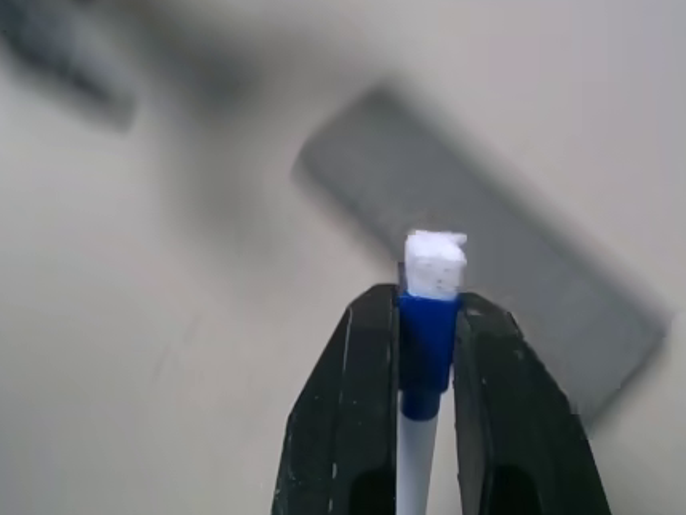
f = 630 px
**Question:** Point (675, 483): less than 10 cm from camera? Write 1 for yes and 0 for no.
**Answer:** 0

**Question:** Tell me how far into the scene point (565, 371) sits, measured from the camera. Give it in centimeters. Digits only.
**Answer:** 22.8

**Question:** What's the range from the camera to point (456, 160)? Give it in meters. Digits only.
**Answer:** 0.269

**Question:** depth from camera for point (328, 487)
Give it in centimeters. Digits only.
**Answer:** 7.8

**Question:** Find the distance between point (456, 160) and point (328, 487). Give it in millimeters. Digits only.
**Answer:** 209

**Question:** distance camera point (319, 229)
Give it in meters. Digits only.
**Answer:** 0.285

